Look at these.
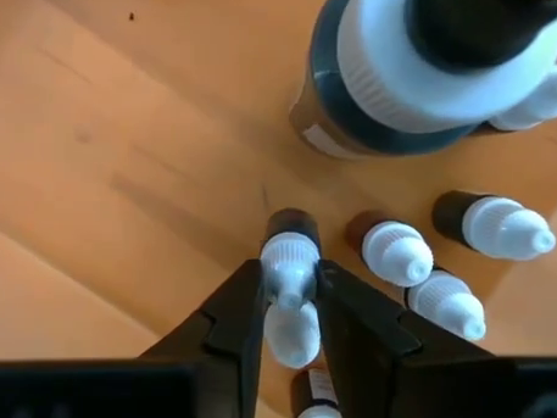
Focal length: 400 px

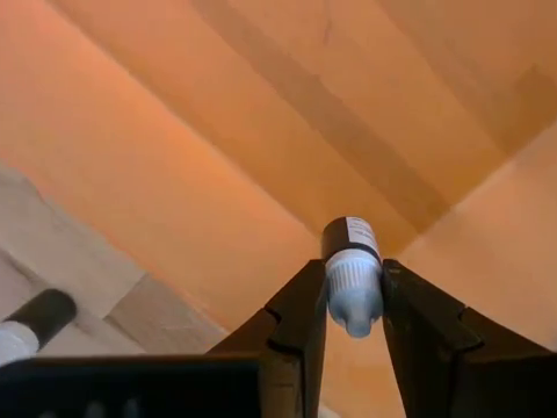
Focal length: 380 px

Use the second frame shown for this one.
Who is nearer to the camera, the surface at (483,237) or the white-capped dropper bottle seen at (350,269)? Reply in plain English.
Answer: the white-capped dropper bottle seen at (350,269)
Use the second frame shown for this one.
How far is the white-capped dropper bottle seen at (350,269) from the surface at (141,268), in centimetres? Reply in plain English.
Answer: Close to 10.9 cm.
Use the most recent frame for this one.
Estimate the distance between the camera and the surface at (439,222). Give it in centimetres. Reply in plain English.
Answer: The camera is 14.6 cm from the surface at (439,222).
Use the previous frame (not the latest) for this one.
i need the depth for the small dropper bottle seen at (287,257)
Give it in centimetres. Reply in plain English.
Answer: 10.7 cm or so.
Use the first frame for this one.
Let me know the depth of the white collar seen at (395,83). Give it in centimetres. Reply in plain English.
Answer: It's about 5.3 cm away.
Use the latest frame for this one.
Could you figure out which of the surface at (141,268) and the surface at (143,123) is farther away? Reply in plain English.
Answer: My answer is the surface at (141,268).
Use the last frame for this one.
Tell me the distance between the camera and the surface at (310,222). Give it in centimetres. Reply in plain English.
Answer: Close to 15.4 cm.
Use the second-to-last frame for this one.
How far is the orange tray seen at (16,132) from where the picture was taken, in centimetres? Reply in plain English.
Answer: 14.4 cm from the camera.
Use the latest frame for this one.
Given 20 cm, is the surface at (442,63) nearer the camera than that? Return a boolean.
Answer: true
